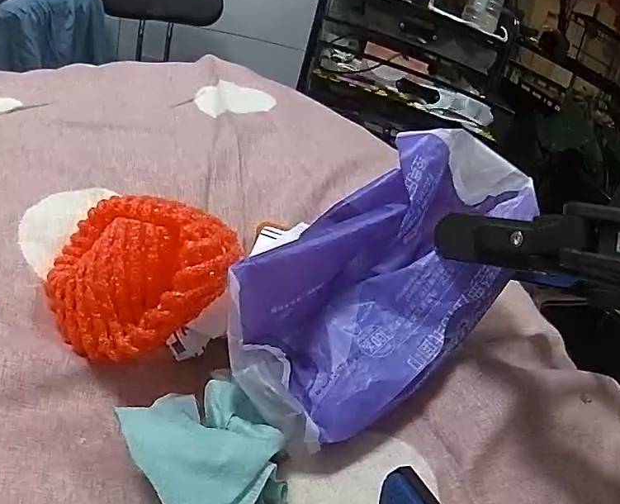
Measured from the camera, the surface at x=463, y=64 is 85.3 cm away.
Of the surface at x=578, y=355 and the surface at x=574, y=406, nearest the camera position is the surface at x=574, y=406.
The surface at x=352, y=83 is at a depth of 76.1 cm.
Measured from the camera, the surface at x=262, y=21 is 129.1 cm away.
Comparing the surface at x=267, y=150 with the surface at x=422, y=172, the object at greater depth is the surface at x=267, y=150.
